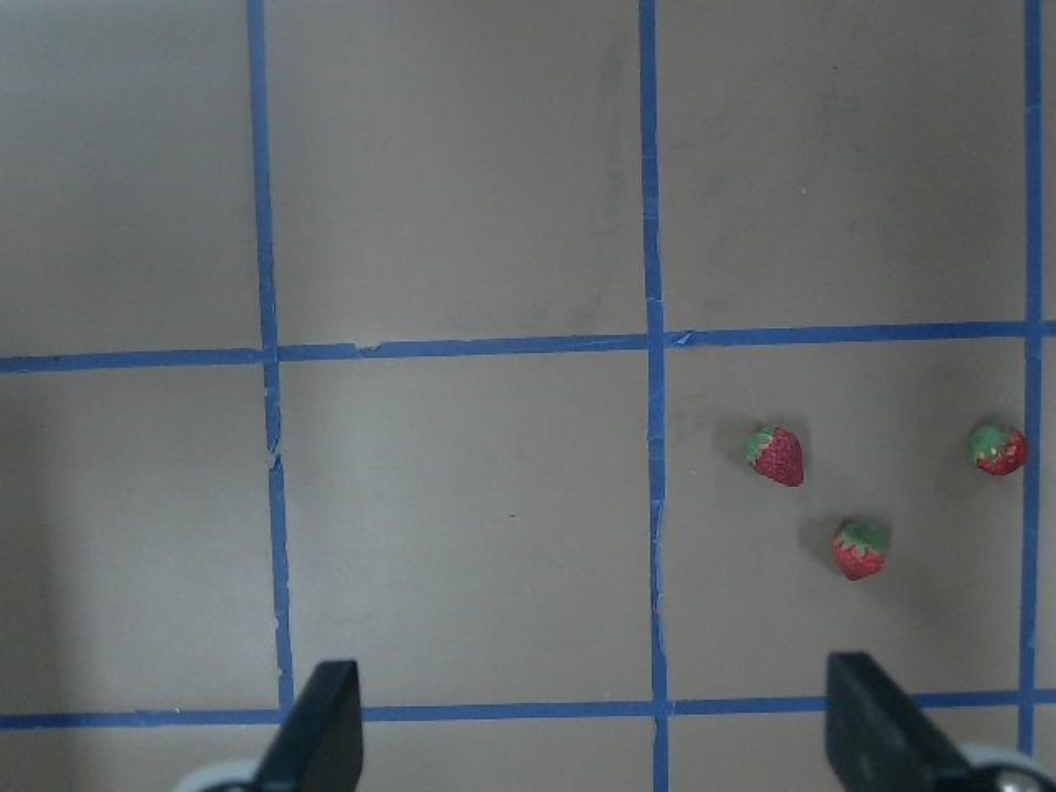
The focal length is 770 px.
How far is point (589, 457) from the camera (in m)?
0.485
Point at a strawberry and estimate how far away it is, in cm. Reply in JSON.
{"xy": [776, 454], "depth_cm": 45.7}
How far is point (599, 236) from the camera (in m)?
0.478
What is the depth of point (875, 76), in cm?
47.0
